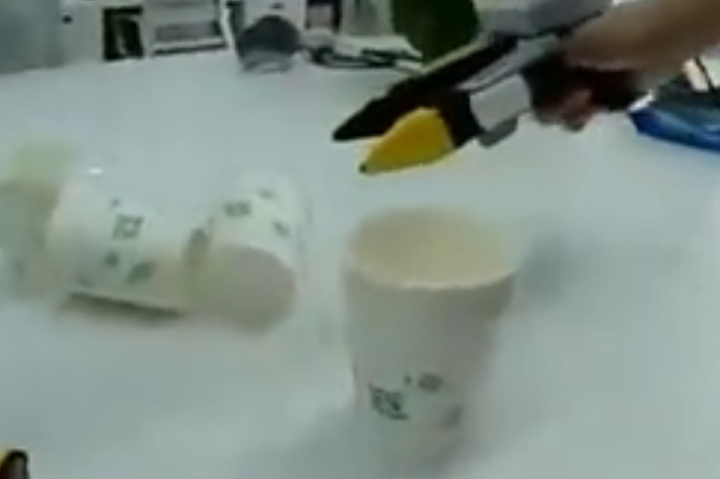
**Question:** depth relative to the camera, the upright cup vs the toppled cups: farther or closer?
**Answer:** closer

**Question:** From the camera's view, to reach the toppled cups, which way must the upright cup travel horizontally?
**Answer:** left

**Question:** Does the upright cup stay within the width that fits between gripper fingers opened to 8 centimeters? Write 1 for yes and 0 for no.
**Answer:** 1

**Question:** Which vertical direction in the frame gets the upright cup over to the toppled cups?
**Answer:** up

